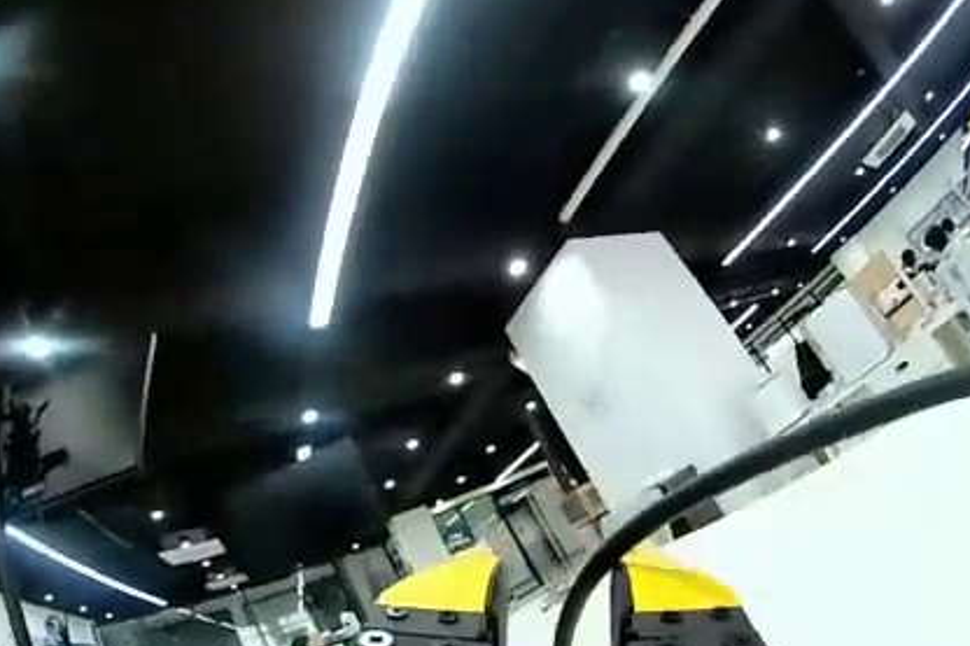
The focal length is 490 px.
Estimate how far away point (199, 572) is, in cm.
396.9
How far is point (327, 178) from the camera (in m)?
2.251
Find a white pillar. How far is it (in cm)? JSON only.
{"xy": [644, 374], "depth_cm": 289.9}
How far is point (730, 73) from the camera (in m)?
3.019
